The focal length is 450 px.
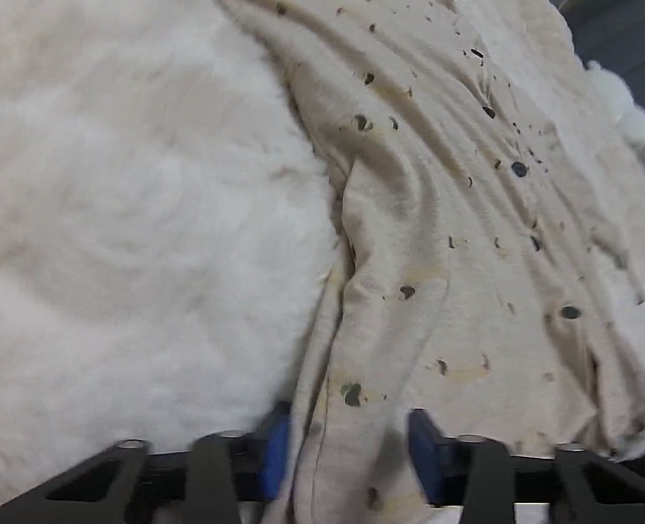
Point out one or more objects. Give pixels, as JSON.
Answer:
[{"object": "beige garment", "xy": [456, 197]}, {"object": "white fluffy blanket", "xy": [63, 173]}]

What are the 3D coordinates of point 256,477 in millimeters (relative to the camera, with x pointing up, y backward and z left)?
(-45, -88, 14)

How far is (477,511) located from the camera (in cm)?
6.6

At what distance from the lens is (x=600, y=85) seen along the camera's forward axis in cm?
125.9

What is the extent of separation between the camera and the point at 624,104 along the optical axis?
1189 mm

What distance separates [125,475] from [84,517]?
0.64 inches

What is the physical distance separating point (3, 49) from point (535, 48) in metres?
1.38

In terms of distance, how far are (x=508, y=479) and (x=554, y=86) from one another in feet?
4.05

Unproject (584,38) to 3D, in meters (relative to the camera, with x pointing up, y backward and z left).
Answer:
(0.951, -1.471, -1.035)

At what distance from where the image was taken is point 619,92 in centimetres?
121.6

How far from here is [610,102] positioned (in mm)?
1210

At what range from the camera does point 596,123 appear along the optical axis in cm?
103.8

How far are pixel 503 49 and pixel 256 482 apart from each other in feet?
3.10

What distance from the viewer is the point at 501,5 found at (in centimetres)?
116.6

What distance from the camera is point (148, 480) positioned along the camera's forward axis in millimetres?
80
